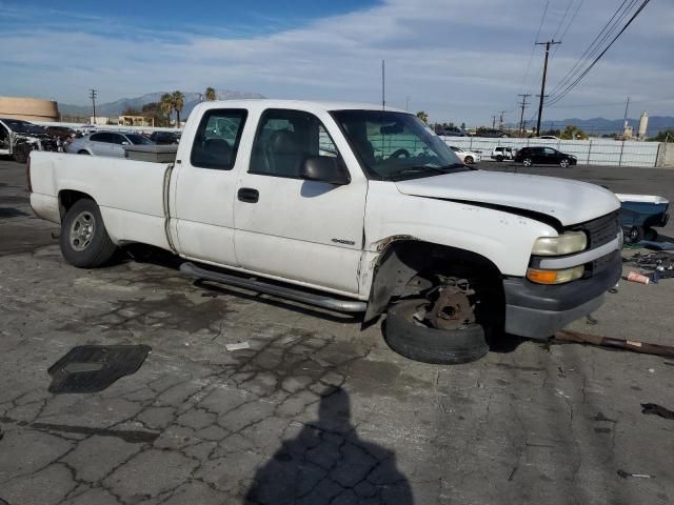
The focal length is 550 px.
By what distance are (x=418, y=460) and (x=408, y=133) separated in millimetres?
2902

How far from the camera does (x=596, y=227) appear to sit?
3.87 m

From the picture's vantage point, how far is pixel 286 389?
3.80 meters

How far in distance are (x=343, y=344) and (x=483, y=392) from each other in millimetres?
1247

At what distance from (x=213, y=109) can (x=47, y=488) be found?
3462mm

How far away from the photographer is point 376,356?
440cm

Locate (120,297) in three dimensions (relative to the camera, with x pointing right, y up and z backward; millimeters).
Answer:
(-2213, -458, -5629)

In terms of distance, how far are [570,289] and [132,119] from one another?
76412 millimetres

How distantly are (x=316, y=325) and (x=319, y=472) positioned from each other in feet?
6.94

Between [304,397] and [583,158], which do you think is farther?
[583,158]

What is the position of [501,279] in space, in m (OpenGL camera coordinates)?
(1.13, -0.18, -3.76)

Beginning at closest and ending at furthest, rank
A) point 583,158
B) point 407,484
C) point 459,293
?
point 407,484, point 459,293, point 583,158

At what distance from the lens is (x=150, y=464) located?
2953 millimetres

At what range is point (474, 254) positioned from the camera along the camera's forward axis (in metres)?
3.88

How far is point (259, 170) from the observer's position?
4.70 metres

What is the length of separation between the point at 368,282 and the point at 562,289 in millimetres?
1385

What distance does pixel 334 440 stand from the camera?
127 inches

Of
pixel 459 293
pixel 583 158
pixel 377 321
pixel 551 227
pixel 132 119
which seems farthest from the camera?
pixel 132 119

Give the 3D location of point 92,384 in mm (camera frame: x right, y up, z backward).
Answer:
(-1693, -914, -3807)

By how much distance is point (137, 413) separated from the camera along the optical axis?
3.45 meters

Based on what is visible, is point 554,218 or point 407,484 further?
point 554,218

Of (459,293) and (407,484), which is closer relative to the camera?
(407,484)

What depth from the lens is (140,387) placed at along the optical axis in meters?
3.79
